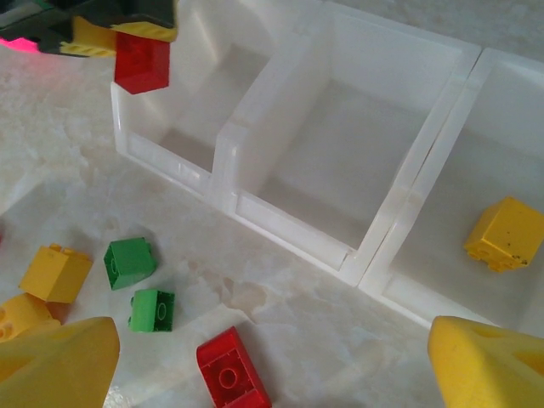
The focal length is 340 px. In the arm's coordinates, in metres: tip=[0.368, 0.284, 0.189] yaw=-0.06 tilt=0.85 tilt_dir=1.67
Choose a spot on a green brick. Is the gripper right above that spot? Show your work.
Green brick: at (129, 261)
Where the gripper would land: (314, 339)
Offset right in the picture ≈ -0.147 m
Offset up in the picture ≈ 0.060 m
Picture right, in the arm's axes = (cos(yaw), sin(yaw)) = (cos(-0.06), sin(-0.06)) = (0.998, -0.060)
Picture up, in the arm's axes = (-sin(yaw), cos(yaw)) = (0.060, 0.998)
Move = offset right * picture right + offset up * picture up = -0.147 * (0.998, -0.060) + 0.060 * (0.060, 0.998) = (-0.143, 0.069) m
Target = tip + move = (0.368, 0.284) + (-0.143, 0.069) = (0.225, 0.353) m
Distance to move = sqrt((-0.143)^2 + 0.069^2) = 0.159 m
Lined up (within 0.02 m)? 0.159 >= 0.02, so no
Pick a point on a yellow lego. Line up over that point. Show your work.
Yellow lego: at (507, 237)
Where the gripper would land: (314, 339)
Offset right in the picture ≈ 0.135 m
Offset up in the picture ≈ 0.063 m
Picture right, in the arm's axes = (cos(yaw), sin(yaw)) = (cos(-0.06), sin(-0.06)) = (0.998, -0.060)
Picture up, in the arm's axes = (-sin(yaw), cos(yaw)) = (0.060, 0.998)
Move = offset right * picture right + offset up * picture up = 0.135 * (0.998, -0.060) + 0.063 * (0.060, 0.998) = (0.139, 0.055) m
Target = tip + move = (0.368, 0.284) + (0.139, 0.055) = (0.507, 0.339) m
Distance to move = sqrt(0.139^2 + 0.055^2) = 0.149 m
Lined up to begin with (within 0.02 m)? 0.149 >= 0.02, so no
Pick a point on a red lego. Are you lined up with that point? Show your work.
Red lego: at (231, 377)
Where the gripper would land: (314, 339)
Offset right in the picture ≈ -0.058 m
Offset up in the picture ≈ -0.025 m
Picture right, in the arm's axes = (cos(yaw), sin(yaw)) = (cos(-0.06), sin(-0.06)) = (0.998, -0.060)
Picture up, in the arm's axes = (-sin(yaw), cos(yaw)) = (0.060, 0.998)
Move = offset right * picture right + offset up * picture up = -0.058 * (0.998, -0.060) + (-0.025) * (0.060, 0.998) = (-0.059, -0.021) m
Target = tip + move = (0.368, 0.284) + (-0.059, -0.021) = (0.309, 0.263) m
Distance to move = sqrt((-0.059)^2 + (-0.021)^2) = 0.063 m
Lined up (within 0.02 m)? 0.063 >= 0.02, so no
